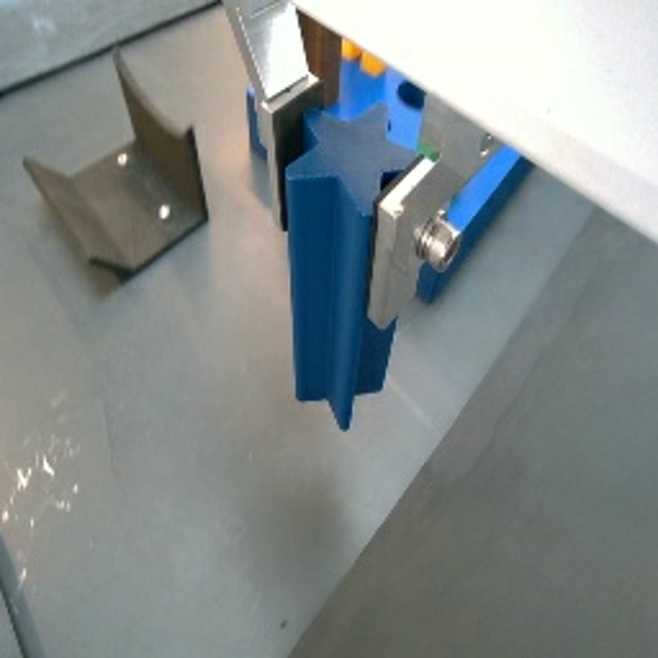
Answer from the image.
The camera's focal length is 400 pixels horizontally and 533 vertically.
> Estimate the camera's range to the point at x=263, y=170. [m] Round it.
I'd estimate 0.41 meters.
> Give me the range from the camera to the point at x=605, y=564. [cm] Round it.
I'd estimate 16 centimeters.
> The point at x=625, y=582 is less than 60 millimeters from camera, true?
no
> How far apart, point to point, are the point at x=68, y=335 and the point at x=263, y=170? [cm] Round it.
Somewhere around 21 centimeters.
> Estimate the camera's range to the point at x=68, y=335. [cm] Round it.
Looks like 31 centimeters.
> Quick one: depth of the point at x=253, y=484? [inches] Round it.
Roughly 11 inches from the viewpoint.
